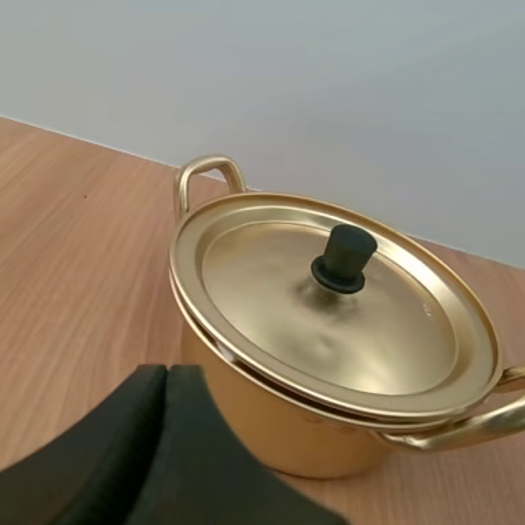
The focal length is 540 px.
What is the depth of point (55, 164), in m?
0.442
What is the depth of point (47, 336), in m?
0.290
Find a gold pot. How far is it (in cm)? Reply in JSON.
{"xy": [345, 349], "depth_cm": 23.2}
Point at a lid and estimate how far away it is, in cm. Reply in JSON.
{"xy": [326, 301], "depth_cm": 25.2}
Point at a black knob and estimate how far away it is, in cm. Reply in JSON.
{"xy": [351, 246], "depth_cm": 25.0}
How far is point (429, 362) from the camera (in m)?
0.241
